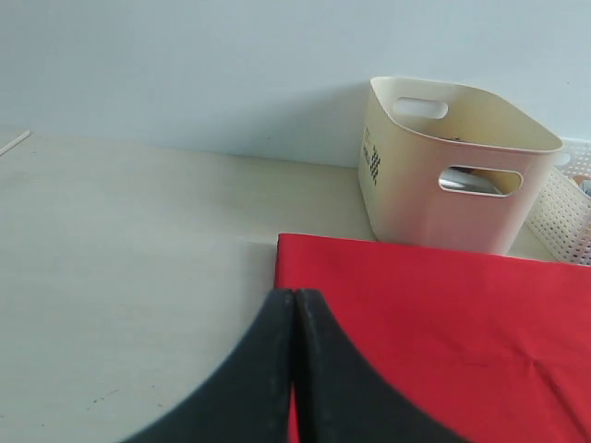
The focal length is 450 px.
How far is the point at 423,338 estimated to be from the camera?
371 millimetres

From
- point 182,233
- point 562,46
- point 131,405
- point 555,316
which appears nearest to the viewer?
point 131,405

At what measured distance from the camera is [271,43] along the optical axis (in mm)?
601

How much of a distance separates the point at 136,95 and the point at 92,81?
0.059 m

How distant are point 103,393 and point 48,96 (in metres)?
0.483

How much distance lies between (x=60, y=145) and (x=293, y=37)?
0.360 meters

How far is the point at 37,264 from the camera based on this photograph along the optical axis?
0.424m

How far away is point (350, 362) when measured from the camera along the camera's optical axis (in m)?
0.081

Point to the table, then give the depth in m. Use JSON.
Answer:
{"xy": [121, 232], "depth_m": 0.482}

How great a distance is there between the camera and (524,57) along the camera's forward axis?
0.605 m

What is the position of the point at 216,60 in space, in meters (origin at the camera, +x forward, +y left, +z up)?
(0.614, 0.104, 0.189)

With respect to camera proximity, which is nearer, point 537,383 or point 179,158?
point 537,383

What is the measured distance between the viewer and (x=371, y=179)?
0.545 metres

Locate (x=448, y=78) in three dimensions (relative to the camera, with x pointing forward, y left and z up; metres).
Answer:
(0.622, -0.210, 0.166)

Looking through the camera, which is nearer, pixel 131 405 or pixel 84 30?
pixel 131 405

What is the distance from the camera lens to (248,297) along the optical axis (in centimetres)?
41.5

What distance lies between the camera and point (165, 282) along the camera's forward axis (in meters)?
0.421

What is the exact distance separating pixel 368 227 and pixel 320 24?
0.268 meters
